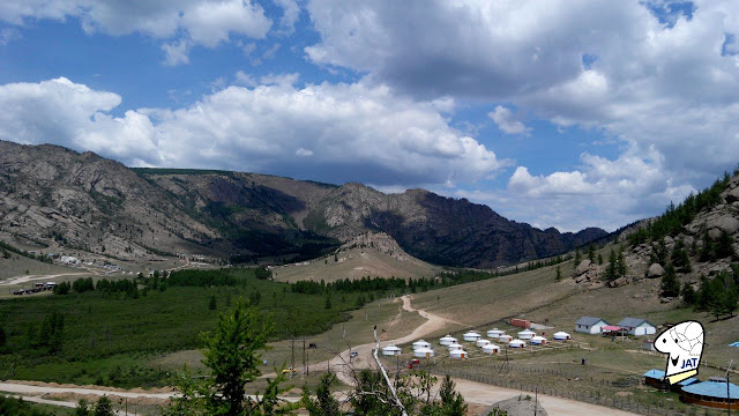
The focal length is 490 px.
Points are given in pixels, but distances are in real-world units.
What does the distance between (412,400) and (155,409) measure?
52411 millimetres

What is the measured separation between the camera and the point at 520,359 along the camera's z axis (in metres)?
79.4

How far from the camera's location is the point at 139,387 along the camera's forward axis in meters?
74.4

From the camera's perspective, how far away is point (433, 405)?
21.3 m

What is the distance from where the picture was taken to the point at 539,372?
68125 mm

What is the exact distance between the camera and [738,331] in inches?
3093

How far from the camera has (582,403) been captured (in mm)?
52969

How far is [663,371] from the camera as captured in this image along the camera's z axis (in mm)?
58156

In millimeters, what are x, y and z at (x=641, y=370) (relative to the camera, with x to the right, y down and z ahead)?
(36715, 21904, 66000)

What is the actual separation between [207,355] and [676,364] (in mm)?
43912

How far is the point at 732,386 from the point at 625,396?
10.0m

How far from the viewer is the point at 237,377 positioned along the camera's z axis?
21109 millimetres

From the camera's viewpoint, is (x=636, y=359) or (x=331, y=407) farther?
(x=636, y=359)

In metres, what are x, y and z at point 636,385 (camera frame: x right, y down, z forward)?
(31.72, 21.03, 58.00)

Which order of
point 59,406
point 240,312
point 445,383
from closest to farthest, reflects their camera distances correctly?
point 240,312 < point 445,383 < point 59,406

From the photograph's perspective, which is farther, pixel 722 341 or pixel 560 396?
pixel 722 341

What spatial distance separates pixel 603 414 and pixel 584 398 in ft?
18.4

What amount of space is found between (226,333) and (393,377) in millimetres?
34909

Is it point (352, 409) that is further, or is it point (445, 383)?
point (445, 383)

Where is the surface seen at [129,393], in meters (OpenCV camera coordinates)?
(-34.19, 26.44, 69.75)

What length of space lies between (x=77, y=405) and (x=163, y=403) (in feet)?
35.0

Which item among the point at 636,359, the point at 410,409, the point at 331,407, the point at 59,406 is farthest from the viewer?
the point at 636,359

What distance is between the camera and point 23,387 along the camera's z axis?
73.4 m
